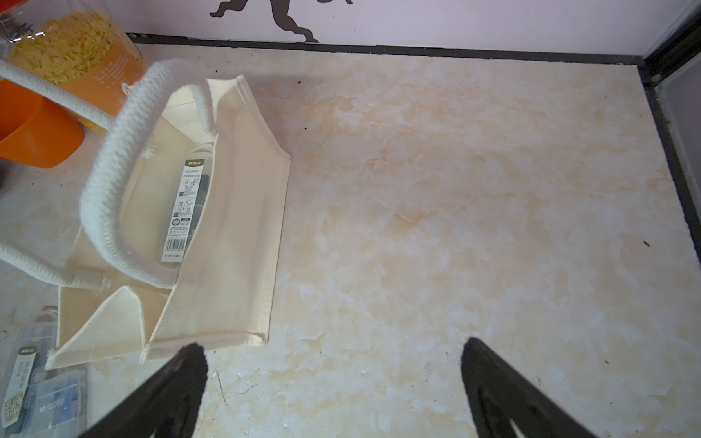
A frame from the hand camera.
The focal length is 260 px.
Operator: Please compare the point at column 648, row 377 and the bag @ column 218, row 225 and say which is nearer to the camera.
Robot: bag @ column 218, row 225
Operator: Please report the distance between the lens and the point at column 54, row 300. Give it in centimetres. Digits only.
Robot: 32.3
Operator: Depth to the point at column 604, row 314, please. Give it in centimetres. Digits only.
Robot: 32.3
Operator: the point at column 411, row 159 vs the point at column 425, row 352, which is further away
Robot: point at column 411, row 159
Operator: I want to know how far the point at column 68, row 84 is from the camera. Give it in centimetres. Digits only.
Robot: 29.9
